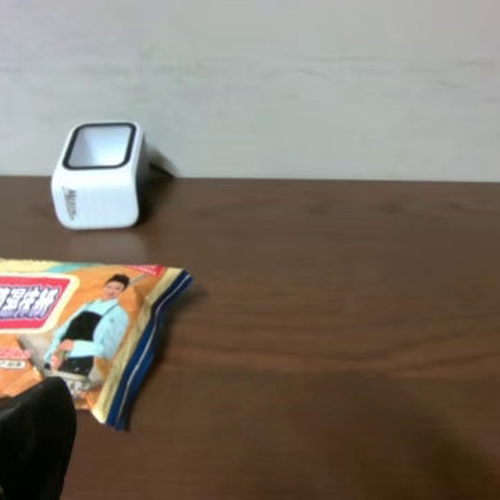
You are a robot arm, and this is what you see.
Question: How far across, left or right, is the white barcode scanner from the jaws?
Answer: 203 millimetres to the left.

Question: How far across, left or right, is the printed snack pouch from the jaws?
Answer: 201 millimetres to the left.

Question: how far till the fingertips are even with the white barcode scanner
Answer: 385 millimetres.

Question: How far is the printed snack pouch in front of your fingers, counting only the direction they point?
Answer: 184 millimetres.

